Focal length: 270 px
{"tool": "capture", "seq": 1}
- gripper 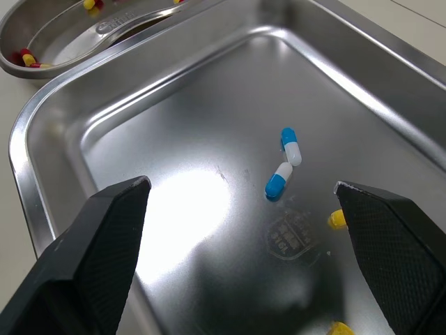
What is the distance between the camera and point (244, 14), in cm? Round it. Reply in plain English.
Depth: 19 cm.
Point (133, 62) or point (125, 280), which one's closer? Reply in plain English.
That would be point (125, 280).
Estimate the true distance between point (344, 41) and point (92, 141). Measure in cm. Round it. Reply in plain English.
17 cm
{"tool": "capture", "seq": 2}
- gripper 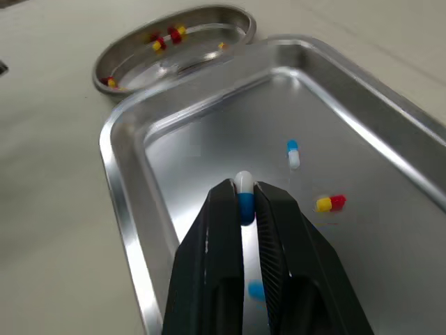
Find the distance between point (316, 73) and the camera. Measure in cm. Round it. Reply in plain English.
Roughly 24 cm.
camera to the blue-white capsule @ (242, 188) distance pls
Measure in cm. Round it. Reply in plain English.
That's 10 cm.
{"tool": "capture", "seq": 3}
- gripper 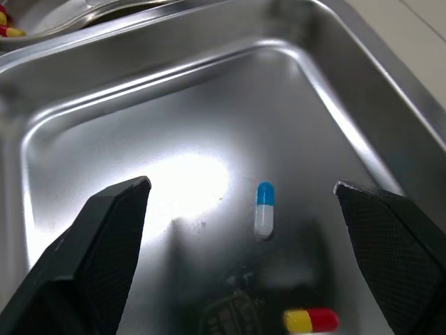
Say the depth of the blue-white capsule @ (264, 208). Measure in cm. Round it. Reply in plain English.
Its depth is about 12 cm.
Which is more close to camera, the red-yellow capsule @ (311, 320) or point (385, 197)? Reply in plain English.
I'd say point (385, 197).
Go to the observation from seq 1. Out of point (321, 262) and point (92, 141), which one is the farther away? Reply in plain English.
The more distant is point (92, 141).
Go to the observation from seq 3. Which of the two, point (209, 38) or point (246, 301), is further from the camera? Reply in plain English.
It's point (209, 38).
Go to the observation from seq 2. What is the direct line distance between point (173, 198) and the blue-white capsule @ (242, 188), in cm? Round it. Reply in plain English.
The distance is about 12 cm.
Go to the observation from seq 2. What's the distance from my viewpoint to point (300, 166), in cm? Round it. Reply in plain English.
I'd estimate 21 cm.
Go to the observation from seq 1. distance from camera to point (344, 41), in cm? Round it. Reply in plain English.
Close to 17 cm.
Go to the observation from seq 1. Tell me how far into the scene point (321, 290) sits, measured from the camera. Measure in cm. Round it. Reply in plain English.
Depth: 12 cm.
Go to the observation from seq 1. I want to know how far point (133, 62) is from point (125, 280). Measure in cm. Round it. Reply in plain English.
Looks like 14 cm.
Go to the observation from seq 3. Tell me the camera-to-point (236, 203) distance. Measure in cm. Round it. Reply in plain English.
Estimated at 13 cm.
